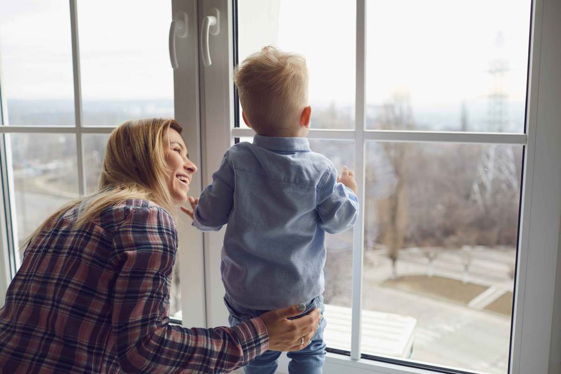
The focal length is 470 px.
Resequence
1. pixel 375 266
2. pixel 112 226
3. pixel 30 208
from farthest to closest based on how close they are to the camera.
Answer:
pixel 375 266, pixel 30 208, pixel 112 226

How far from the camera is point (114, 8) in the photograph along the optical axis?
1.33 m

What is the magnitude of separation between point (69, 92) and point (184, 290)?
686 millimetres

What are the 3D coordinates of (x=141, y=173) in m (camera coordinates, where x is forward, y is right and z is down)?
(0.99, -0.29, -0.03)

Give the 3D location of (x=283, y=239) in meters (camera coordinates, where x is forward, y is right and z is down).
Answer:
(0.92, 0.00, 0.10)

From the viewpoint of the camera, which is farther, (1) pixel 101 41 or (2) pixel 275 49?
(1) pixel 101 41

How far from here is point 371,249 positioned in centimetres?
158

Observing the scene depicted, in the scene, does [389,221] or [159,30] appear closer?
[159,30]

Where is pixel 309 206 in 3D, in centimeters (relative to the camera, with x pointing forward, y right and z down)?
(91, 6, 4)

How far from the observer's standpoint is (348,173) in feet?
3.35

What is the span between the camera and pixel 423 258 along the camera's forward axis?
2.32 m

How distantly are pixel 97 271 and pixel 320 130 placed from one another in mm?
569

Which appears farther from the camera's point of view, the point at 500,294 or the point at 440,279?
the point at 440,279

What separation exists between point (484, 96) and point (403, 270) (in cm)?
132

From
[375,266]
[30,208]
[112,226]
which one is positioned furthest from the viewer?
[375,266]

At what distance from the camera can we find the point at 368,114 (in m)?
1.14

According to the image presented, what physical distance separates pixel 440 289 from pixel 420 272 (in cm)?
15

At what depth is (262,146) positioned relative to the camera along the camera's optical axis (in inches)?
36.6

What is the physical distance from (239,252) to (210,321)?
1.43 ft

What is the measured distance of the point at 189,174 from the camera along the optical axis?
111 centimetres

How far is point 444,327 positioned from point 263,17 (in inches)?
46.9

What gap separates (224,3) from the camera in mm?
1134

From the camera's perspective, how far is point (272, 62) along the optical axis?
88 cm
